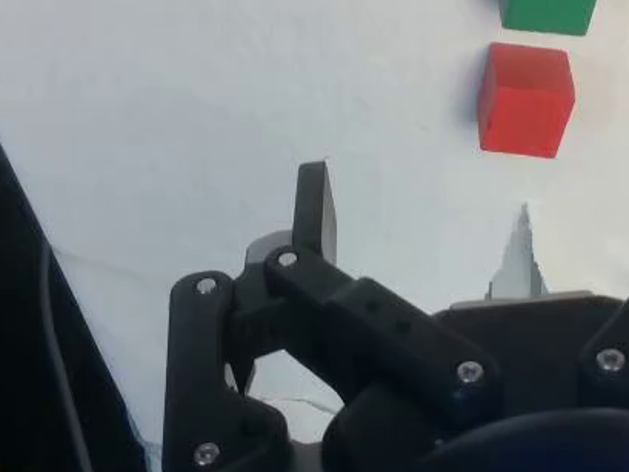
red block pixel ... (526, 99)
